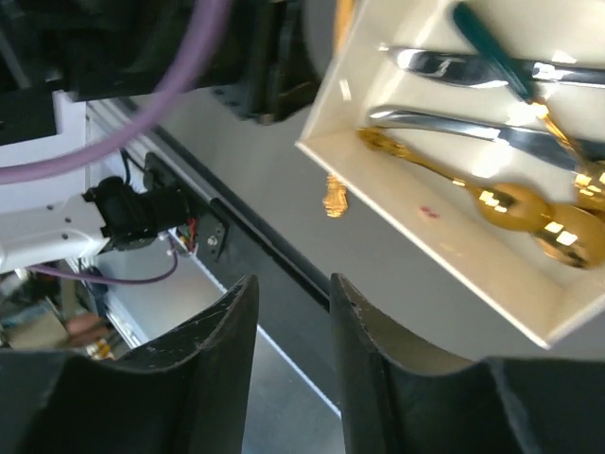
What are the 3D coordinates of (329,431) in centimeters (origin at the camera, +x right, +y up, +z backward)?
(3.8, -28.5, -52.0)

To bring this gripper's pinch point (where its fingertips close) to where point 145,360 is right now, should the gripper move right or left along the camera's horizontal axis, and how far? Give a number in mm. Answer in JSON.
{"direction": "left", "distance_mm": 25}

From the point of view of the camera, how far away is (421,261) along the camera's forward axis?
350 mm

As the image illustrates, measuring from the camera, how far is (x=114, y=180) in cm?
47.7

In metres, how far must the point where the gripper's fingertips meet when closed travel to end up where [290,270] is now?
0.33

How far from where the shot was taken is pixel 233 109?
0.28m

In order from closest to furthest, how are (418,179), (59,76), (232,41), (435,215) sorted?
(59,76) → (232,41) → (435,215) → (418,179)

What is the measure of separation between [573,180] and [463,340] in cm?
17.2

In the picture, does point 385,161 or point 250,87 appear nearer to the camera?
point 250,87

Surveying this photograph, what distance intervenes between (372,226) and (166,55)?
0.24 m

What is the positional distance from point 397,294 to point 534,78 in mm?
222

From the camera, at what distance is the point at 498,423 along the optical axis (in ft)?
0.11

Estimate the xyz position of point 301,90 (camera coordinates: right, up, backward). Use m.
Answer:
(-0.001, 0.111, -0.293)

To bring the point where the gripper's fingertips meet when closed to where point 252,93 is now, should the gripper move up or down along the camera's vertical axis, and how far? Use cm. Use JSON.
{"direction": "up", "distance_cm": 11.4}

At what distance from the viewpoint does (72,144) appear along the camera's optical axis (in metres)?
0.72

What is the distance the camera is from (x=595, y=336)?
10.88 inches

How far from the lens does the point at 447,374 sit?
0.04 metres

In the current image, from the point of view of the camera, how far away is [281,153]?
41.8 centimetres

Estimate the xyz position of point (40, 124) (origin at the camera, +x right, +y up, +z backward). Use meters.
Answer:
(-0.131, 0.053, -0.182)

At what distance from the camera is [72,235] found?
409mm

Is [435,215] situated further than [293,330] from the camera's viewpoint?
No

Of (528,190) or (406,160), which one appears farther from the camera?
(406,160)

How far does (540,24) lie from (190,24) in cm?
21.9

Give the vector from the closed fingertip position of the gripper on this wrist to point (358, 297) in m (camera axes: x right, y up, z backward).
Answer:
(0.021, -0.001, 0.033)

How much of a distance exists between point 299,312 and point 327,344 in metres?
0.05

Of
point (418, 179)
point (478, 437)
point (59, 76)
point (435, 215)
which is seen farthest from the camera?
point (418, 179)

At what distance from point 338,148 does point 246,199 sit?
0.645ft
